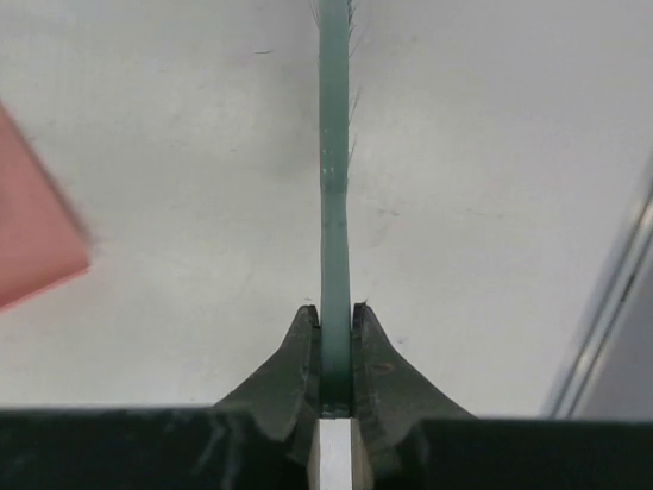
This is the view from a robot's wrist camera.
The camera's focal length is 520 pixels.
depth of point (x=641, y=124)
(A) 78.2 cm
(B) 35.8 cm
(B)
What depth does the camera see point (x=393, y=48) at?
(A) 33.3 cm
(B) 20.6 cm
(A)
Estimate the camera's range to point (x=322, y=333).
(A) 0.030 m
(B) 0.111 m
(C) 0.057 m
(B)
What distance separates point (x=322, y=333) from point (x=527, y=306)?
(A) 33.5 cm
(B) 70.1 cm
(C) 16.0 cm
(A)
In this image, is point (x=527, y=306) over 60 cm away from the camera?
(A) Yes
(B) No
(B)
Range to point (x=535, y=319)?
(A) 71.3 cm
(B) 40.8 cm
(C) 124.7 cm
(B)
